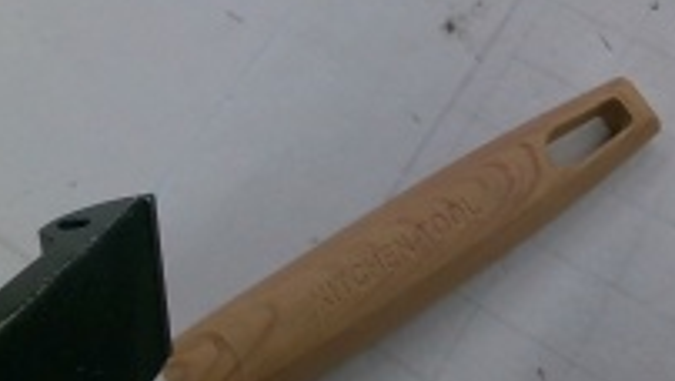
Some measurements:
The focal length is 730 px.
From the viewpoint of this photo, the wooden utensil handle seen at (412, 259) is 15 cm away.
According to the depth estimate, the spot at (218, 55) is 19 cm from the camera.
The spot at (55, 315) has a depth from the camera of 8 cm.
